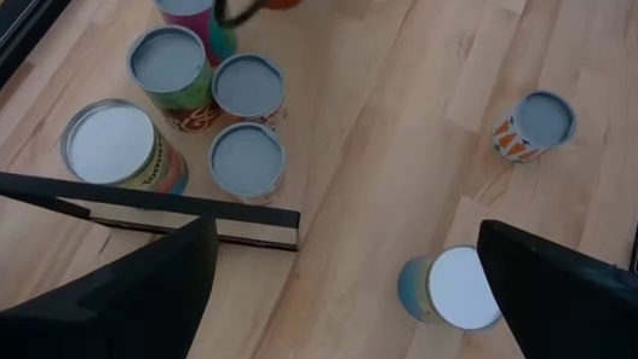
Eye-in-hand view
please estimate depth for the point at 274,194 Along the camera's viewing axis, the point at 274,194 is 355 millimeters out.
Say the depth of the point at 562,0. From where the picture was taken, the point at 562,0 is about 518 millimeters away.
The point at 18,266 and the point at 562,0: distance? The 3D distance between the point at 18,266 and the point at 562,0 comes to 718 millimeters.
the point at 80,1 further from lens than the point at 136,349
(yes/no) yes
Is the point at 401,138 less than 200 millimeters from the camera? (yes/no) no
